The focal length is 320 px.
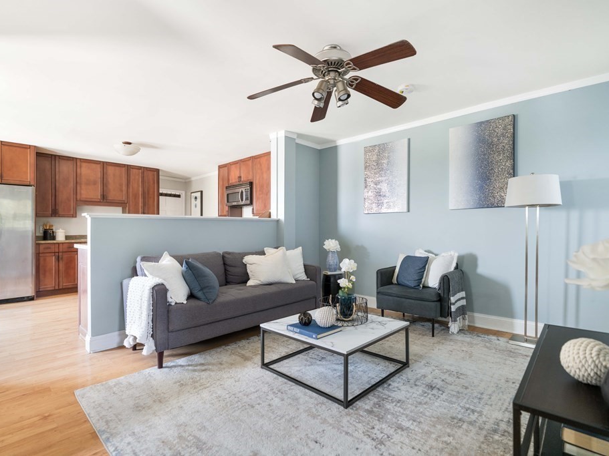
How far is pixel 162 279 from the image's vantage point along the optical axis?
2634mm

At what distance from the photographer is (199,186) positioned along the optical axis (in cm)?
791

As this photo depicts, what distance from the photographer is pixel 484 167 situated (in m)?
3.61

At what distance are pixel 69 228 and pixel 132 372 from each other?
4824 mm

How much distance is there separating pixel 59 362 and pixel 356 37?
3529mm

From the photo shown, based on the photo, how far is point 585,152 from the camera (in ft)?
10.1

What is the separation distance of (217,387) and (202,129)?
341 cm

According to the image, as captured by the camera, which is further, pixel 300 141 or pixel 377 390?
pixel 300 141

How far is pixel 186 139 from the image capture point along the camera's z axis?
16.0 ft

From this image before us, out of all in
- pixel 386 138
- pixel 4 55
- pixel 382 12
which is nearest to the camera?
pixel 382 12

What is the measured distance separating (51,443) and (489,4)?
354 centimetres

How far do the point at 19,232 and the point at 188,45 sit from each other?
15.1 ft

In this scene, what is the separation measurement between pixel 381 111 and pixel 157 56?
2402 mm

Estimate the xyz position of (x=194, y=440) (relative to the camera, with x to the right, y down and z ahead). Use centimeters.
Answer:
(-59, 113, 167)

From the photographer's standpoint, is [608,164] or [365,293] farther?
[365,293]

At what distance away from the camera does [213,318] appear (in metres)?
2.79

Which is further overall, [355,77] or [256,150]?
[256,150]

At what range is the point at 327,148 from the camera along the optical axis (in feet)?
17.0

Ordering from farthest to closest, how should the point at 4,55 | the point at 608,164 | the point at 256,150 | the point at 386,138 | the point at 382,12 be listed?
the point at 256,150
the point at 386,138
the point at 608,164
the point at 4,55
the point at 382,12

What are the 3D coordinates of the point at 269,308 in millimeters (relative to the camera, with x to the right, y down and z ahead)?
(-375, 843, 3298)

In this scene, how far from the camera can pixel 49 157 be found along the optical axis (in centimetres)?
550

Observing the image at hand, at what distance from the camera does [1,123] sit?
3.95m

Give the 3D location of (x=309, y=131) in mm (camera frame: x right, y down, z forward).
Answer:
(60, -1379, 4539)
